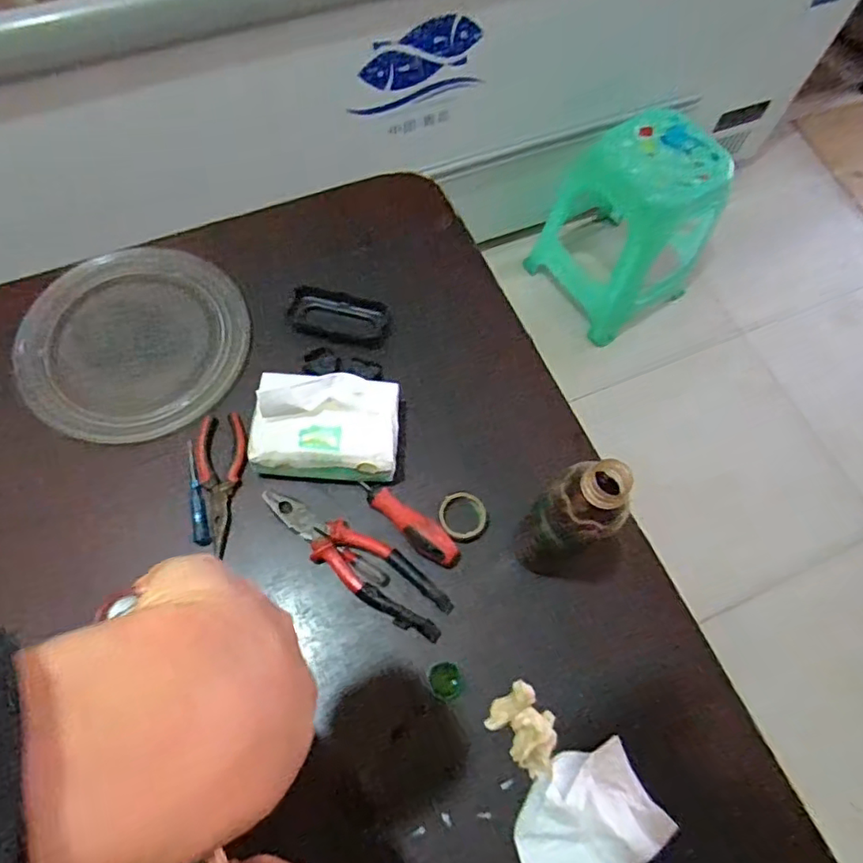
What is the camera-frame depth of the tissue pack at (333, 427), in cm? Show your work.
Edge pixels: (249, 427), (399, 427)
Physical span across the view ≈ 14.5 cm
Span in the image = 399 − 249 = 150 px
Focal length ≈ 600 px
Distance = focal length × physical span / span in the image = 600 × 14.5 / 150 = 58.0 cm
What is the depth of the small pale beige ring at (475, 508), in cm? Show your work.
Edge pixels: (462, 491), (462, 543)
Physical span across the view ≈ 5.2 cm
Span in the image = 543 − 491 = 52 px
Distance = focal length × physical span / span in the image = 600 × 5.2 / 52 = 60.0 cm
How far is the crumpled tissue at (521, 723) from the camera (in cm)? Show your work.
Edge pixels: (492, 701), (551, 773)
Physical span across the view ≈ 8.0 cm
Span in the image = √((551 − 492)² + (773 − 701)²) = 93 px
Distance = focal length × physical span / span in the image = 600 × 8.0 / 93 = 51.6 cm
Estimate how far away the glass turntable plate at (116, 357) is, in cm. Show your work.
Edge pixels: (12, 345), (250, 345)
Physical span across the view ≈ 26.7 cm
Span in the image = 250 − 12 = 238 px
Distance = focal length × physical span / span in the image = 600 × 26.7 / 238 = 67.3 cm
